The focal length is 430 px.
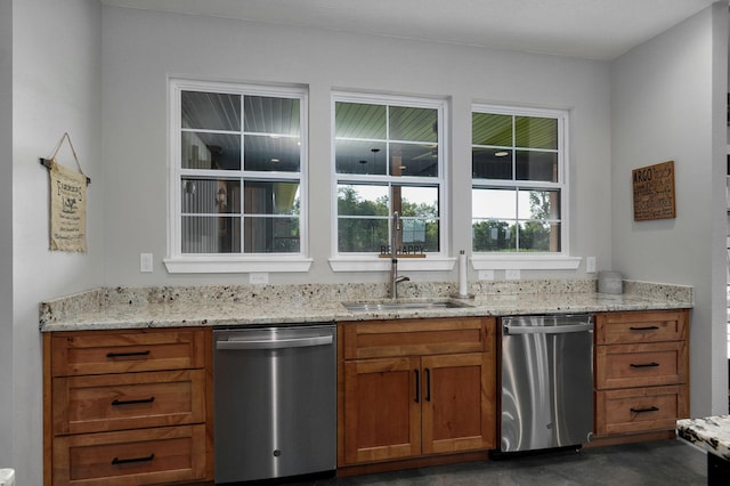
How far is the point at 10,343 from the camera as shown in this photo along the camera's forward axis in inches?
69.7

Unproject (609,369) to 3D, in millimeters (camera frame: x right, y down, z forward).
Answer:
(1539, 793, 2729)

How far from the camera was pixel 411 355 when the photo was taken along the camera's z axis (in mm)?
2439

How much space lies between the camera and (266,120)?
3027 mm

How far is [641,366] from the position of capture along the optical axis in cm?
277

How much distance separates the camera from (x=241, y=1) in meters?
2.67

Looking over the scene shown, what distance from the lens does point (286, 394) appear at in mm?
2260

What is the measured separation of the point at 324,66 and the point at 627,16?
2.03 m

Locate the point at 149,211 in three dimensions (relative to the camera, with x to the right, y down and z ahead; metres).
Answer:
(-1.37, -0.20, 2.75)

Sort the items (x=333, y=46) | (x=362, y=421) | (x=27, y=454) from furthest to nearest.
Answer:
1. (x=333, y=46)
2. (x=362, y=421)
3. (x=27, y=454)

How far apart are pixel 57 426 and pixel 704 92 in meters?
4.09

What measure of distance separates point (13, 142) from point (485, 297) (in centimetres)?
279

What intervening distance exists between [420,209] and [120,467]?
2.40 metres

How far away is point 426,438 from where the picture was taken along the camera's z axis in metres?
2.46

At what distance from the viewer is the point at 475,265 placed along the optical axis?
3.23m

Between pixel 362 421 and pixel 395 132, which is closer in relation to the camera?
pixel 362 421

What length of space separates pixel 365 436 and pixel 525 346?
3.48 ft

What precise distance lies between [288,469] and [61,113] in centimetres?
214

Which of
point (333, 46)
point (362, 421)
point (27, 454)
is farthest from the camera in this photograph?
point (333, 46)

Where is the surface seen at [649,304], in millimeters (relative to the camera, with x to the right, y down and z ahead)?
(1825, 391, 2781)

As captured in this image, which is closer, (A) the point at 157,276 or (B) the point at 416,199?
(A) the point at 157,276

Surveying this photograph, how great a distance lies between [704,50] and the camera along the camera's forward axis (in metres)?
2.76

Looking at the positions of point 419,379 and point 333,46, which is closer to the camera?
point 419,379
